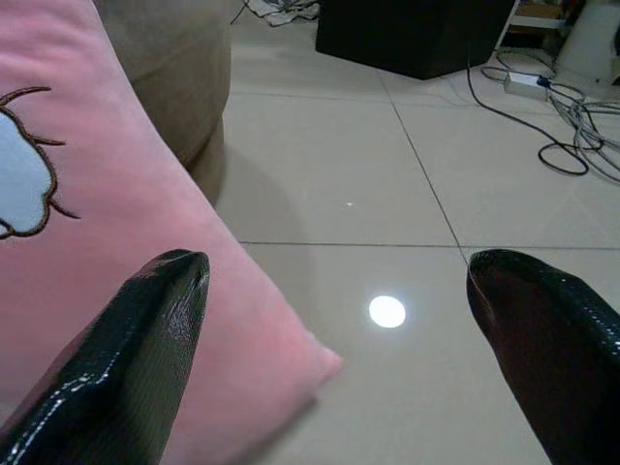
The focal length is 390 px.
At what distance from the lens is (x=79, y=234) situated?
213 mm

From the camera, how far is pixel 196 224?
10.68 inches

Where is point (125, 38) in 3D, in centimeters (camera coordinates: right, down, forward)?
(-17.1, -17.7, 36.9)

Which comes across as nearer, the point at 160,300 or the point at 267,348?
the point at 160,300

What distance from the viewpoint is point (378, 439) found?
0.494 metres

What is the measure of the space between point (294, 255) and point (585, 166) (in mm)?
812

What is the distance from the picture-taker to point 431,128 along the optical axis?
104.3cm

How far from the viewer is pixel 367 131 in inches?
39.22

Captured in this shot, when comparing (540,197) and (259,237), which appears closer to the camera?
(259,237)

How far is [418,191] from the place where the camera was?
857 millimetres

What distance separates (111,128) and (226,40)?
1.327 feet

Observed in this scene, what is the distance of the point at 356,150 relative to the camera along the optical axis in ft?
3.056

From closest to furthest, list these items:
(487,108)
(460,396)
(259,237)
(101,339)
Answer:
1. (101,339)
2. (460,396)
3. (259,237)
4. (487,108)

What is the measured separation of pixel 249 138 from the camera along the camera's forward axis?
92.1 centimetres

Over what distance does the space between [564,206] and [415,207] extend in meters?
0.353

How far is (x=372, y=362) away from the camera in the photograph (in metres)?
0.566

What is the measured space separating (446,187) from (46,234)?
808 millimetres

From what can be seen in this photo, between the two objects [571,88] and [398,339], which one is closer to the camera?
[398,339]

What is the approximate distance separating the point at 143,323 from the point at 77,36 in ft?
0.660

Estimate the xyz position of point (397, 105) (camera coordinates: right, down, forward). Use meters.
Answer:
(0.253, -0.345, 1.109)

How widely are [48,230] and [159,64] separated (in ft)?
0.886

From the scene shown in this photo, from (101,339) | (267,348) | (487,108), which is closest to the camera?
(101,339)

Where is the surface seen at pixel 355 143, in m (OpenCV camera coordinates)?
(0.114, -0.201, 0.949)
